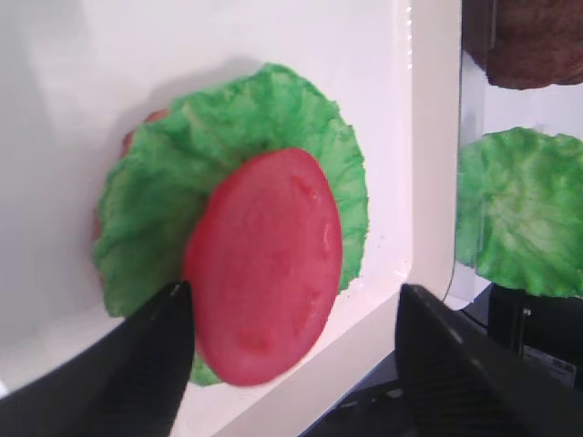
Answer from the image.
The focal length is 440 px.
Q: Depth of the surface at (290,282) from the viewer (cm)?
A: about 13.3 cm
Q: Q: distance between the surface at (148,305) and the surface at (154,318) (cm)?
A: about 0.7 cm
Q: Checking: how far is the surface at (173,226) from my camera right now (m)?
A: about 0.141 m
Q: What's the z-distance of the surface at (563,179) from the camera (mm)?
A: about 264 mm
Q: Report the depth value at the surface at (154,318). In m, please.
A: about 0.095 m
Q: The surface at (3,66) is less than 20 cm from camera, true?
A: yes
